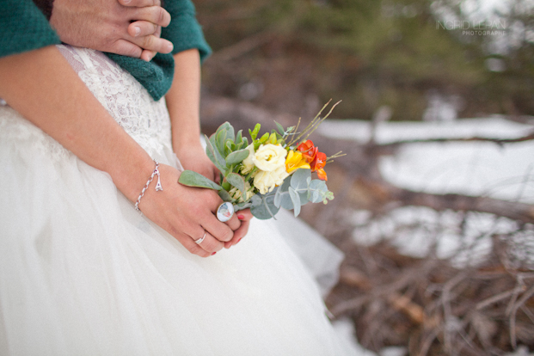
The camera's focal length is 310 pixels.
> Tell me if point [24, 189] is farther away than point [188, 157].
no
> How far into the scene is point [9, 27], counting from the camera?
29.6 cm
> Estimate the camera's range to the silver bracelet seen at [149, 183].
37.3 cm
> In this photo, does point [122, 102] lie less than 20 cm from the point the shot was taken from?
no
